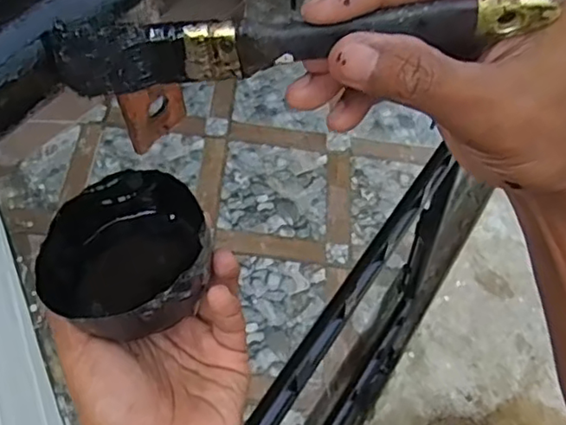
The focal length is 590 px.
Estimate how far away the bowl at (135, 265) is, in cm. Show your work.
Edges: (35, 259), (212, 259)
Actual size ≈ 9.2 cm
Apparent size = 212 − 35 = 177 px
Distance = focal length × actual size / apparent size = 590 × 9.2 / 177 = 30.7 cm
